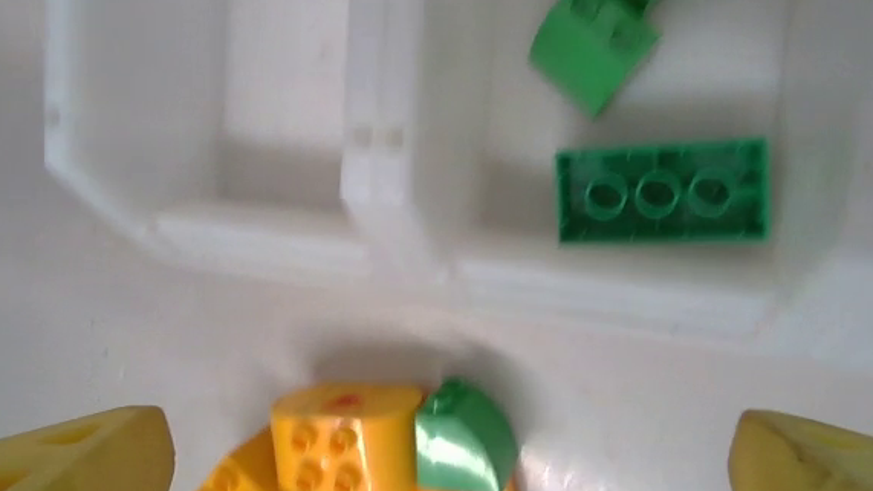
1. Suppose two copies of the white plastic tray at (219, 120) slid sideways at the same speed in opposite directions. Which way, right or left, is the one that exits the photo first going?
left
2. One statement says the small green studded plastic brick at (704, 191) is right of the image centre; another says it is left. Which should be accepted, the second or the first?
the first
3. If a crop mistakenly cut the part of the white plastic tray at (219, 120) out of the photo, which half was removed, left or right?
left
